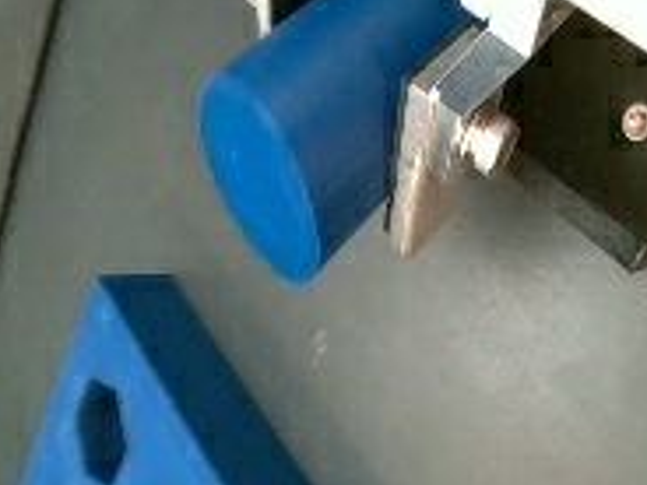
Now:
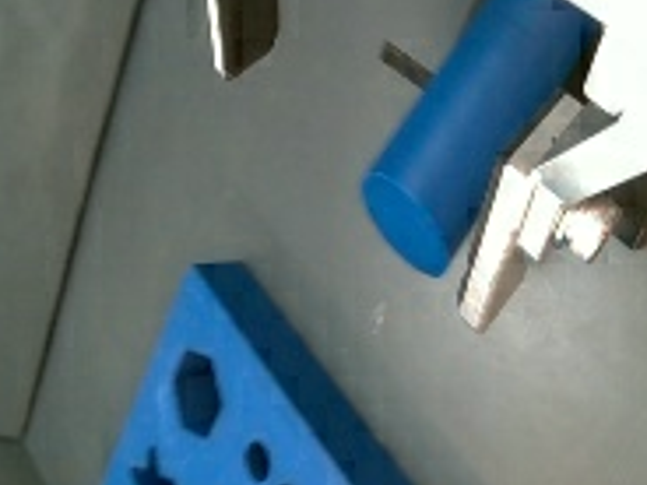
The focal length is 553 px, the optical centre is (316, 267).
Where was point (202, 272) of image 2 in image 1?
[108, 286]
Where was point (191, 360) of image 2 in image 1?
[97, 392]
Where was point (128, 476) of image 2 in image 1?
out of view
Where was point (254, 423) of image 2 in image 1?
[162, 474]
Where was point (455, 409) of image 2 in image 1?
[408, 464]
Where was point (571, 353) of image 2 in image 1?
[551, 401]
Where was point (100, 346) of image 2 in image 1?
[20, 367]
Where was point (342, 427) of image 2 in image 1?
[270, 481]
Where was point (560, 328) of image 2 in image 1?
[538, 369]
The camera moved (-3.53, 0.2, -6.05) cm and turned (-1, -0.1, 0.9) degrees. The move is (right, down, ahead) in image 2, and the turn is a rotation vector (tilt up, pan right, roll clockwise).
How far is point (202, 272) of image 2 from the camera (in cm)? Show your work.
Match in image 1: (108, 286)
Lens distortion: small
With the camera's turn undone = (108, 286) rotated by (1, 0.1, -0.9) degrees = (109, 280)
Disparity in x = 109 - 202 = -93 px
Pixels from centre = 109 - 316 = -207 px
Depth = (focal length × move right - pixels from centre × move ahead) / disparity = (553 × (-3.53) - (-207) × (-6.05)) / (-93) = (-1952.09 - 1252.35) / (-93) = -3204.44 / (-93) = 34.5 cm
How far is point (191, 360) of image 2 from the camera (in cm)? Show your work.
Match in image 1: (97, 392)
Lens distortion: small, but non-square pixels can throw off triangulation
Estimated depth ≈ 36.4 cm
